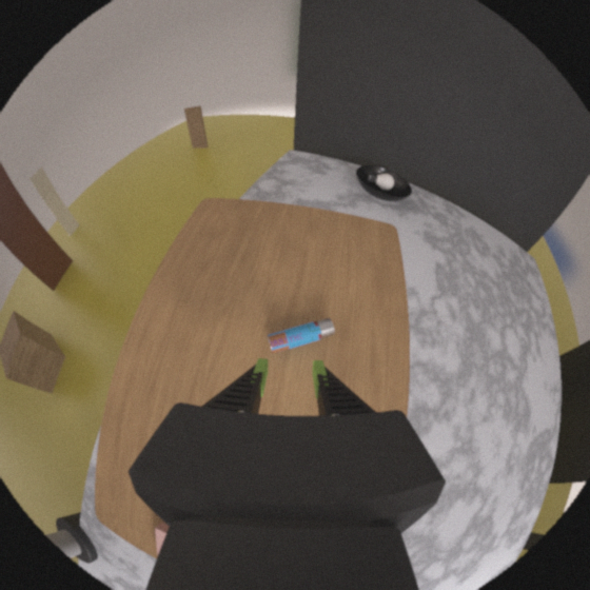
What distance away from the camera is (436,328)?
0.249 meters

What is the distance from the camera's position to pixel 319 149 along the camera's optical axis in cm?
49.9

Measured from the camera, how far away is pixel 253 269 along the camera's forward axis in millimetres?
282

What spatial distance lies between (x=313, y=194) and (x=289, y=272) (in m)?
0.187

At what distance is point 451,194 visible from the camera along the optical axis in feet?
1.446

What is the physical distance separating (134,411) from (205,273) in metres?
0.206

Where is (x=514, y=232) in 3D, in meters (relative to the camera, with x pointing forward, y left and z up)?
(0.398, -0.684, 0.195)

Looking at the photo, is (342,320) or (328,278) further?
(328,278)

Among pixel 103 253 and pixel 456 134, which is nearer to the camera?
pixel 456 134

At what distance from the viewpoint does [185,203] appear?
179.4 cm

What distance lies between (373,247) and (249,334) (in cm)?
22.3

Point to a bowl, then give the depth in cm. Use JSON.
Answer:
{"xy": [396, 190], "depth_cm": 39.2}

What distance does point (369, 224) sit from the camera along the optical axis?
0.337 metres

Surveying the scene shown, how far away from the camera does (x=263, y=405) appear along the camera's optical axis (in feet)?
0.658

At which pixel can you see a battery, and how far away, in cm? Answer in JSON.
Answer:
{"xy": [300, 335], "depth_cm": 21.9}

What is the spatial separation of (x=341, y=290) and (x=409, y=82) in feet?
1.631

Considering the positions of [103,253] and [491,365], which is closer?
[491,365]

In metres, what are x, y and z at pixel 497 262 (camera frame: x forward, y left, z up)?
(0.327, -0.455, 0.072)

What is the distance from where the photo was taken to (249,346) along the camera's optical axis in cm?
23.1
